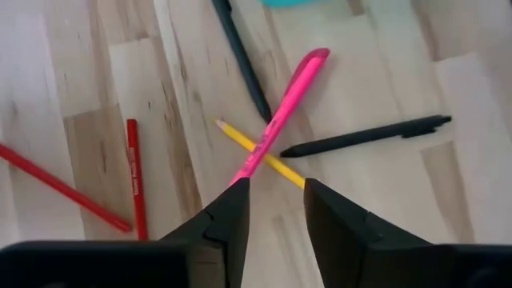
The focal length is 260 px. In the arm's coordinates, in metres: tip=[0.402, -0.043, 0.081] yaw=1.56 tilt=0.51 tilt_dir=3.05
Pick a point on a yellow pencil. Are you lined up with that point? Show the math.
Yellow pencil: pixel (282, 165)
Going straight down, the gripper lands at: (266, 190)
Error right in the picture: about 0.013 m
Error up in the picture: about 0.019 m
Picture right, in the arm's axes = (cos(yaw), sin(yaw)) = (cos(1.56), sin(1.56)) = (0.011, 1.000)
Picture up, in the arm's axes = (-sin(yaw), cos(yaw)) = (-1.000, 0.011)
Move = error right * picture right + error up * picture up = 0.013 * (0.011, 1.000) + 0.019 * (-1.000, 0.011) = (-0.019, 0.013) m
Target = tip + move = (0.402, -0.043) + (-0.019, 0.013) = (0.383, -0.030) m
Distance to move = sqrt((-0.019)^2 + 0.013^2) = 0.023 m
Lined up (within 0.02 m)? 0.023 >= 0.02, so no
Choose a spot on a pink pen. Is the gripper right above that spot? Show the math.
Pink pen: pixel (282, 113)
Going straight down, the gripper lands at: (266, 190)
Error right in the picture: about 0.011 m
Error up in the picture: about 0.058 m
Picture right, in the arm's axes = (cos(yaw), sin(yaw)) = (cos(1.56), sin(1.56)) = (0.011, 1.000)
Picture up, in the arm's axes = (-sin(yaw), cos(yaw)) = (-1.000, 0.011)
Move = error right * picture right + error up * picture up = 0.011 * (0.011, 1.000) + 0.058 * (-1.000, 0.011) = (-0.058, 0.012) m
Target = tip + move = (0.402, -0.043) + (-0.058, 0.012) = (0.344, -0.031) m
Distance to move = sqrt((-0.058)^2 + 0.012^2) = 0.059 m
Lined up (within 0.02 m)? 0.059 >= 0.02, so no
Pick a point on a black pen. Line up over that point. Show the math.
Black pen: pixel (368, 136)
Going straight down, the gripper lands at: (266, 190)
Error right in the picture: about 0.082 m
Error up in the picture: about 0.042 m
Picture right, in the arm's axes = (cos(yaw), sin(yaw)) = (cos(1.56), sin(1.56)) = (0.011, 1.000)
Picture up, in the arm's axes = (-sin(yaw), cos(yaw)) = (-1.000, 0.011)
Move = error right * picture right + error up * picture up = 0.082 * (0.011, 1.000) + 0.042 * (-1.000, 0.011) = (-0.041, 0.082) m
Target = tip + move = (0.402, -0.043) + (-0.041, 0.082) = (0.361, 0.039) m
Distance to move = sqrt((-0.041)^2 + 0.082^2) = 0.092 m
Lined up before moving (within 0.02 m)? 0.092 >= 0.02, so no
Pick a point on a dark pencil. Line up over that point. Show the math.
Dark pencil: pixel (241, 56)
Going straight down, the gripper lands at: (266, 190)
Error right in the picture: about -0.020 m
Error up in the picture: about 0.107 m
Picture right, in the arm's axes = (cos(yaw), sin(yaw)) = (cos(1.56), sin(1.56)) = (0.011, 1.000)
Picture up, in the arm's axes = (-sin(yaw), cos(yaw)) = (-1.000, 0.011)
Move = error right * picture right + error up * picture up = -0.020 * (0.011, 1.000) + 0.107 * (-1.000, 0.011) = (-0.107, -0.019) m
Target = tip + move = (0.402, -0.043) + (-0.107, -0.019) = (0.295, -0.062) m
Distance to move = sqrt((-0.107)^2 + (-0.019)^2) = 0.109 m
Lined up before moving (within 0.02 m)? 0.109 >= 0.02, so no
